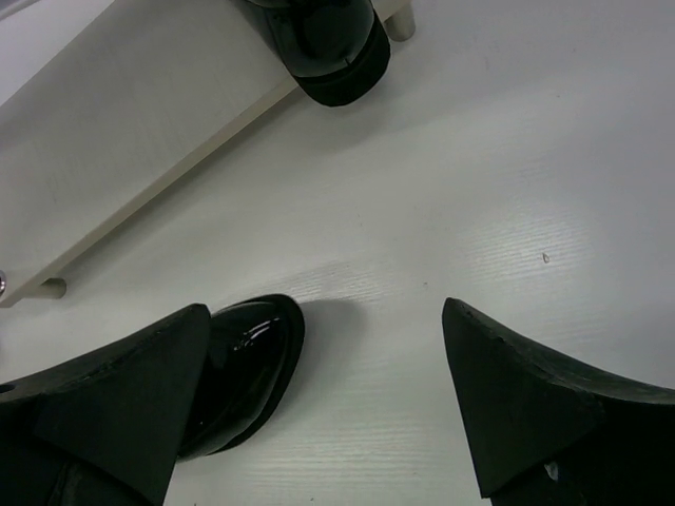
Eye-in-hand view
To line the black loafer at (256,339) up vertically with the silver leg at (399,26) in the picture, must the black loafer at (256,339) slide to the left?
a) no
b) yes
a
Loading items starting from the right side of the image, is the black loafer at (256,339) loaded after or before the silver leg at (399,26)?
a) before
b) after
b
